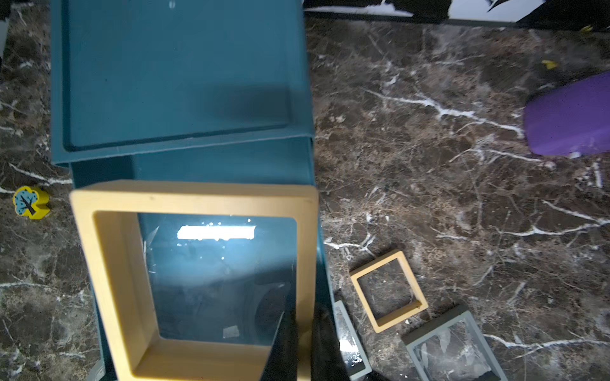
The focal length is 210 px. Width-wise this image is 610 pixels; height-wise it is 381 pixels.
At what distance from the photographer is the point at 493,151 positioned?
1.164 feet

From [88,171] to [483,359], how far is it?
0.54 m

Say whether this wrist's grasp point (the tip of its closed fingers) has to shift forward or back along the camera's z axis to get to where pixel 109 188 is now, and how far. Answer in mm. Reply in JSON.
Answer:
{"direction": "back", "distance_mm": 19}

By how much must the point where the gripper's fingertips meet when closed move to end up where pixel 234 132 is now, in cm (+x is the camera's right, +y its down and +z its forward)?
(-4.6, -9.0, 5.0)

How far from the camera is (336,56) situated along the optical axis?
37.8cm

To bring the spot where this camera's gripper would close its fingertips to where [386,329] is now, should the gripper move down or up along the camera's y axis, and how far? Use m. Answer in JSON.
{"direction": "down", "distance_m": 0.151}

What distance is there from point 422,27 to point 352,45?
126 millimetres

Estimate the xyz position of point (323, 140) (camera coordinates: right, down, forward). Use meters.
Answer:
(0.038, -0.089, 0.370)

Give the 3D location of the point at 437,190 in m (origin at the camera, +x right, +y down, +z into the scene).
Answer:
(0.225, -0.008, 0.355)

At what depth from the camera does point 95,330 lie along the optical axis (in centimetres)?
36.6

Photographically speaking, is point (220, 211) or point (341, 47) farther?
point (341, 47)

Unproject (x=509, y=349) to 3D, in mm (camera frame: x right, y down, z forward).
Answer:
(326, 225, 334)

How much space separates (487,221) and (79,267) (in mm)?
699

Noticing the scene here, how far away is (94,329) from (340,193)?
47.3 cm

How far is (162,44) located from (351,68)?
31.1 centimetres

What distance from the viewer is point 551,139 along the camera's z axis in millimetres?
322

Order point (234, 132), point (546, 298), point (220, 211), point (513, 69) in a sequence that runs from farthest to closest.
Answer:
1. point (513, 69)
2. point (546, 298)
3. point (234, 132)
4. point (220, 211)

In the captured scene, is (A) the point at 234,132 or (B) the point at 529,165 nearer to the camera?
(A) the point at 234,132

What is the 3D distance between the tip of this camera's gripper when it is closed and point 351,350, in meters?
0.32

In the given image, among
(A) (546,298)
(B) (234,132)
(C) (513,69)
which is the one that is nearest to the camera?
(B) (234,132)

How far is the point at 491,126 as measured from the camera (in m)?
0.36

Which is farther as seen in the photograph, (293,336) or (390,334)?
(390,334)

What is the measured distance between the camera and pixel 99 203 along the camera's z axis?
0.07 metres

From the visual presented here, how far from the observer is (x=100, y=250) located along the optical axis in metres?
0.08

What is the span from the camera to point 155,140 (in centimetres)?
14.7

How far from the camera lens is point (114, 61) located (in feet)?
0.50

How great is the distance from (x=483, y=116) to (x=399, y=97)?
142mm
